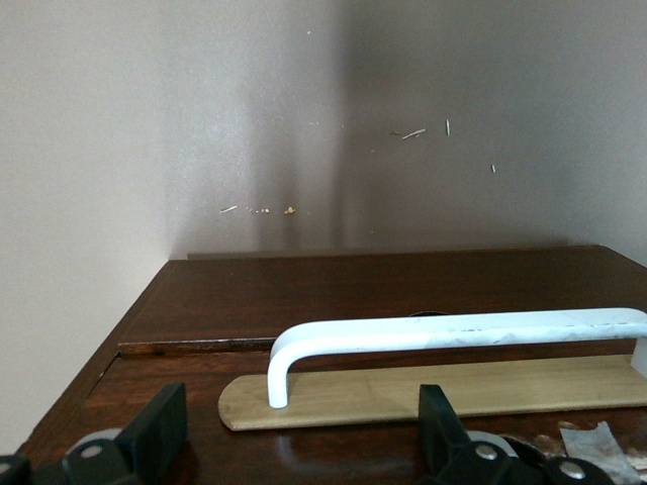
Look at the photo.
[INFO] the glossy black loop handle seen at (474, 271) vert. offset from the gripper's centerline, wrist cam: glossy black loop handle not found
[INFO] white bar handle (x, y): (445, 335)
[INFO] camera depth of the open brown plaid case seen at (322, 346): open brown plaid case not found
